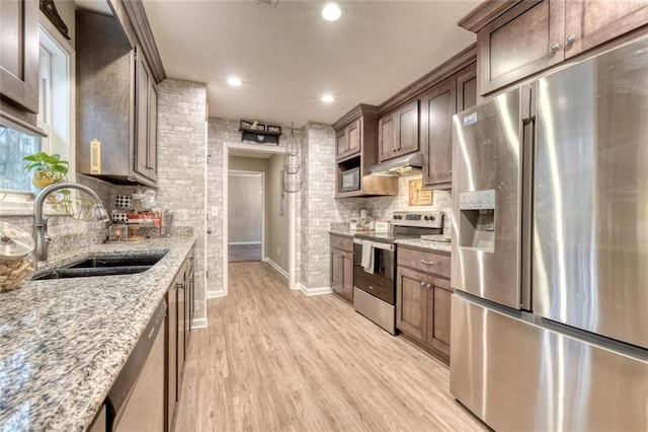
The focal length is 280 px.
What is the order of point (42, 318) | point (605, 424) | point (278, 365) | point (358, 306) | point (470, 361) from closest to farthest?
point (42, 318) < point (605, 424) < point (470, 361) < point (278, 365) < point (358, 306)

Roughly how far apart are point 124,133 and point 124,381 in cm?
181

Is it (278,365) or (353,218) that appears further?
(353,218)

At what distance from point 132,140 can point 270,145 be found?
7.66 feet

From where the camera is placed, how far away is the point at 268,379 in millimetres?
1942

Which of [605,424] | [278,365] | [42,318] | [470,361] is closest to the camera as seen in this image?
[42,318]

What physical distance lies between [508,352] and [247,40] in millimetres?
2593

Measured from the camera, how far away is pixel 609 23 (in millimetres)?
1190

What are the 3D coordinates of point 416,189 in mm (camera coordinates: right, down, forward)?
(1071, -310, 3188)

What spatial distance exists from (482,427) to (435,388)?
0.35m

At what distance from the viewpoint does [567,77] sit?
3.83ft

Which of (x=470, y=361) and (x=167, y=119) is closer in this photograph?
(x=470, y=361)

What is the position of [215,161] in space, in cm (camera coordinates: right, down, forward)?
(-150, -74, 379)

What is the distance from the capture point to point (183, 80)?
9.01ft

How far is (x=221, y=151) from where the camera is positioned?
12.5 ft

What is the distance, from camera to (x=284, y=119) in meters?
3.84

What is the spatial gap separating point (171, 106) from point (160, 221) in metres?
1.14

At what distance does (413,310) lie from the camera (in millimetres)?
2402

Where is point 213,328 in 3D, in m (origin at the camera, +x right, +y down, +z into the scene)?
(-1.11, 1.12, 2.77)

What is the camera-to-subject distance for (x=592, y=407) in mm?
1078

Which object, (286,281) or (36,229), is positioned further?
(286,281)

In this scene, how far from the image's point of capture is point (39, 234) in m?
1.23

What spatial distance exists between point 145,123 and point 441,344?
9.45 feet
